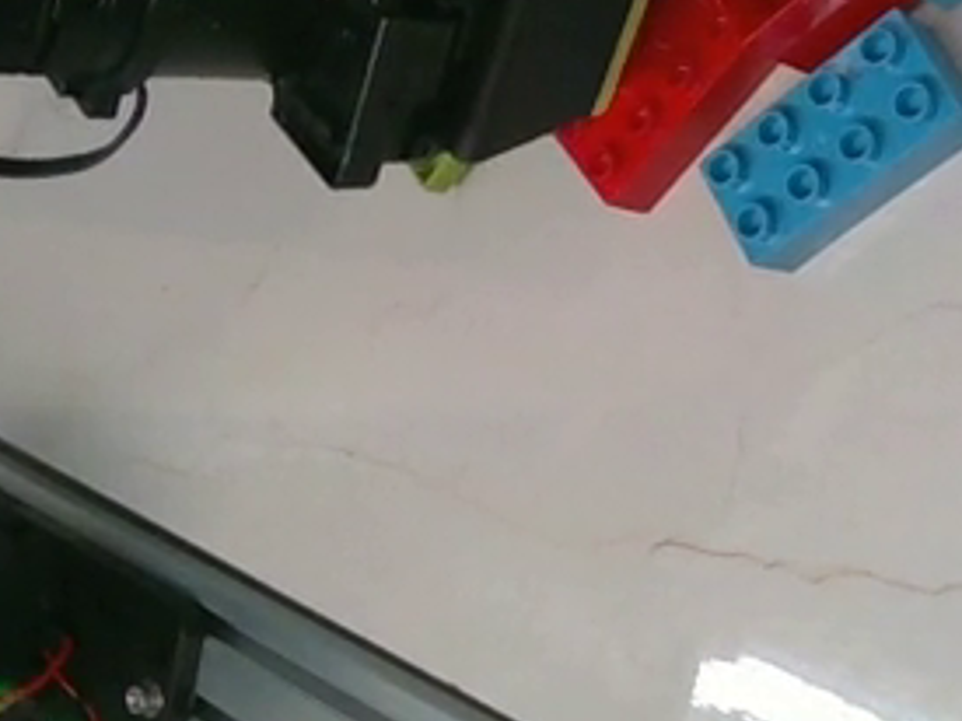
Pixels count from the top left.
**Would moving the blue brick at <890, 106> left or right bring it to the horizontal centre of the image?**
left

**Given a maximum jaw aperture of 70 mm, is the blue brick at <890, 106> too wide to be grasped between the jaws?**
No

